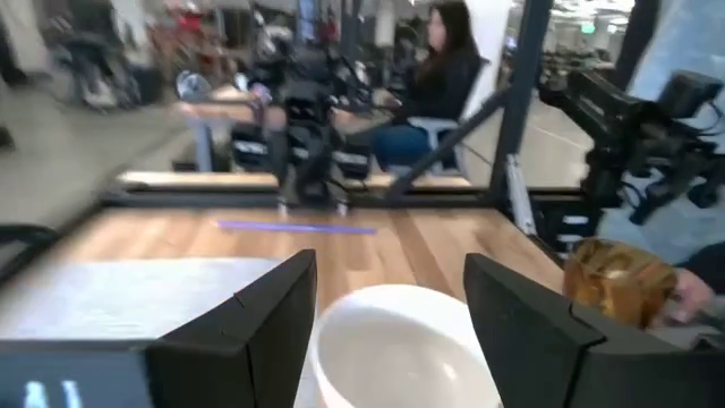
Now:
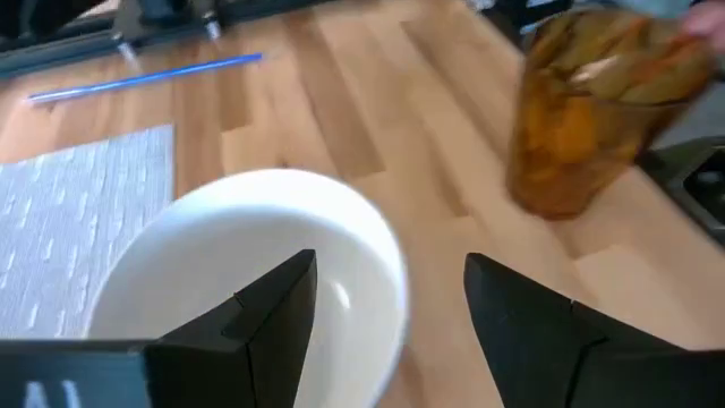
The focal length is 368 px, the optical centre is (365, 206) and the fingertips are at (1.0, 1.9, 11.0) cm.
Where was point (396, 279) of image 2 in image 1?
[481, 361]
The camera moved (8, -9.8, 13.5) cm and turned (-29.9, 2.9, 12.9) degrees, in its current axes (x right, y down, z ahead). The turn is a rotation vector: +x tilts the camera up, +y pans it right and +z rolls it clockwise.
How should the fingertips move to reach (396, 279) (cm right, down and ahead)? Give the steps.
Match in image 1: (481, 361)
Lens distortion: small
Corrected for the turn = (481, 361) rotated by (29.9, -2.9, -12.9) degrees = (463, 136)
Disparity in y = 136 − 279 = -143 px
Pixels from centre = 136 − 206 = -70 px
Depth = (focal length × move down − pixels from centre × move ahead) ÷ disparity = (368 × (-9.8) − (-70) × 13.5) ÷ (-143) = (-3606.4 − (-945)) ÷ (-143) = -2661.4 ÷ (-143) = 18.6 cm
Right of the camera = (x − centre x) × depth ÷ focal length = (396 − 365) × 18.6 ÷ 368 = 1.6 cm
Down from the camera = (y − centre y) × depth ÷ focal length = (279 − 206) × 18.6 ÷ 368 = 3.7 cm
Offset = (right, down, depth) − fingertips = (1.6, 3.7, 18.6) − (1.0, 1.9, 11.0) = (0.6, 1.8, 7.6) cm
Between the fingers? no
